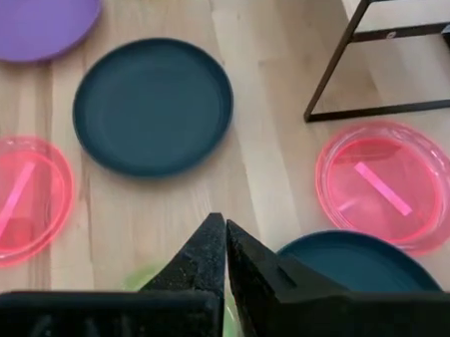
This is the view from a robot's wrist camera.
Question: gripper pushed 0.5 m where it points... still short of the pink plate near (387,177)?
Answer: No

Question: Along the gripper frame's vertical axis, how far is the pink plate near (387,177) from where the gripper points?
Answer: 0.084 m down

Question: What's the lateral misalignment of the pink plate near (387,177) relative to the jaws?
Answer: 0.219 m to the right

